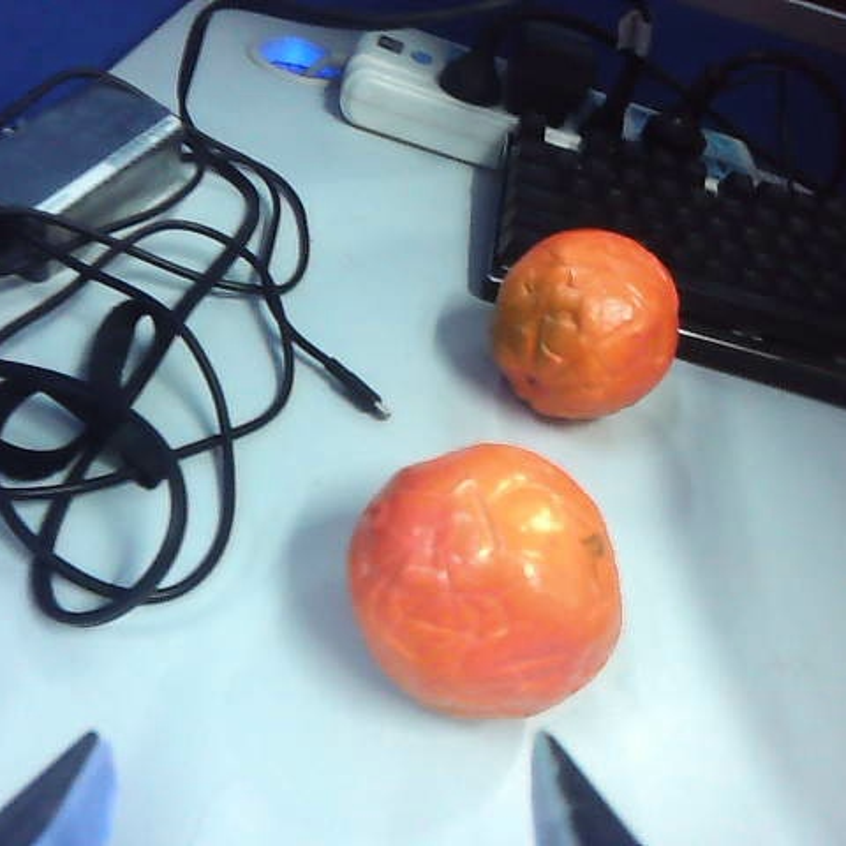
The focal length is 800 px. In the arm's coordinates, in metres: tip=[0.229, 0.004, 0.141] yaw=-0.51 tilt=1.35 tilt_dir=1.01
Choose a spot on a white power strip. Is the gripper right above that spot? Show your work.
White power strip: pixel (418, 81)
Spot straight below the gripper: below the image
Offset right in the image ≈ 0.033 m
Offset up in the image ≈ 0.438 m
Image right, in the arm's axes = (cos(yaw), sin(yaw)) = (cos(-0.51), sin(-0.51)) = (0.873, -0.488)
Image up, in the arm's axes = (-sin(yaw), cos(yaw)) = (0.488, 0.873)
Move = offset right * image right + offset up * image up = 0.033 * (0.873, -0.488) + 0.438 * (0.488, 0.873) = (0.243, 0.366) m
Goal = tip + move = (0.229, 0.004) + (0.243, 0.366) = (0.472, 0.370) m
Length of the move = sqrt(0.243^2 + 0.366^2) = 0.439 m
Lined up (within 0.02 m)? 0.439 >= 0.02, so no
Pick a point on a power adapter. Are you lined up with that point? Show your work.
Power adapter: pixel (71, 148)
Spot straight below the gripper: below the image
Offset right in the image ≈ -0.115 m
Offset up in the image ≈ 0.278 m
Image right, in the arm's axes = (cos(yaw), sin(yaw)) = (cos(-0.51), sin(-0.51)) = (0.873, -0.488)
Image up, in the arm's axes = (-sin(yaw), cos(yaw)) = (0.488, 0.873)
Move = offset right * image right + offset up * image up = -0.115 * (0.873, -0.488) + 0.278 * (0.488, 0.873) = (0.035, 0.299) m
Goal = tip + move = (0.229, 0.004) + (0.035, 0.299) = (0.264, 0.303) m
Length of the move = sqrt(0.035^2 + 0.299^2) = 0.301 m
Lined up (within 0.02 m)? 0.301 >= 0.02, so no
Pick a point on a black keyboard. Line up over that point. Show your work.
Black keyboard: pixel (735, 267)
Spot straight below the gripper: below the image
Offset right in the image ≈ 0.198 m
Offset up in the image ≈ 0.310 m
Image right, in the arm's axes = (cos(yaw), sin(yaw)) = (cos(-0.51), sin(-0.51)) = (0.873, -0.488)
Image up, in the arm's axes = (-sin(yaw), cos(yaw)) = (0.488, 0.873)
Move = offset right * image right + offset up * image up = 0.198 * (0.873, -0.488) + 0.310 * (0.488, 0.873) = (0.324, 0.174) m
Goal = tip + move = (0.229, 0.004) + (0.324, 0.174) = (0.553, 0.178) m
Length of the move = sqrt(0.324^2 + 0.174^2) = 0.368 m
Lined up before the move (within 0.02 m)? 0.368 >= 0.02, so no
